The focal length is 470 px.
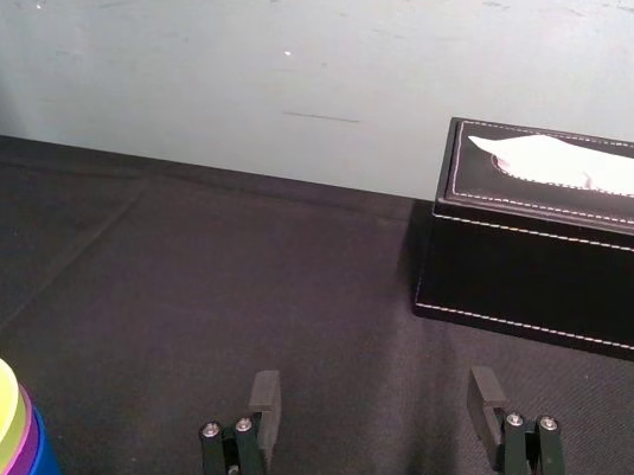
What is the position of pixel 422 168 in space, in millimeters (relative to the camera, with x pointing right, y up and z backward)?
(160, 104, -700)

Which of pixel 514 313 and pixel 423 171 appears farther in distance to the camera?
pixel 423 171

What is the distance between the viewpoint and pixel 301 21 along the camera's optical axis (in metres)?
0.628

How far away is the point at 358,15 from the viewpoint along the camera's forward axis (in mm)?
601

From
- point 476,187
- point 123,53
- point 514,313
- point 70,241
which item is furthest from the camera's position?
point 123,53

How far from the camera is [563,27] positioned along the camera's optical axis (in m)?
0.535

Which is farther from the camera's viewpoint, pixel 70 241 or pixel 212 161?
pixel 212 161

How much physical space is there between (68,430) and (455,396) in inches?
8.46

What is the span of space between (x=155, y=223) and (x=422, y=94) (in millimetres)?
408

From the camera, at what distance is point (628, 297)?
0.261 metres

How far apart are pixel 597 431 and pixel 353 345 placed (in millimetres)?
148

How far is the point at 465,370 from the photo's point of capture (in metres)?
0.285

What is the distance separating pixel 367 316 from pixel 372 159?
43.7cm

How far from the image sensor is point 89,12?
0.714 metres

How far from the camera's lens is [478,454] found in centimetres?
24.3

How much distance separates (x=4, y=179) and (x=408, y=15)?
487 millimetres

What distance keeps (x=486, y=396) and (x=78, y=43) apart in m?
0.820

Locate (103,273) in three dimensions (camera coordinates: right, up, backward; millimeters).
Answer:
(-158, -26, -355)

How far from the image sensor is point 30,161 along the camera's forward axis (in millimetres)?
486

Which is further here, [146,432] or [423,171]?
[423,171]

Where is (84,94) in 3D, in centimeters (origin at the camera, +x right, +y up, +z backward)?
(-39.1, 24.2, -80.4)

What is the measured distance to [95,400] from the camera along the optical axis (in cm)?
27.0

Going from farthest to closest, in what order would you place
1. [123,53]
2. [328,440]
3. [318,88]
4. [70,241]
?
1. [123,53]
2. [318,88]
3. [70,241]
4. [328,440]
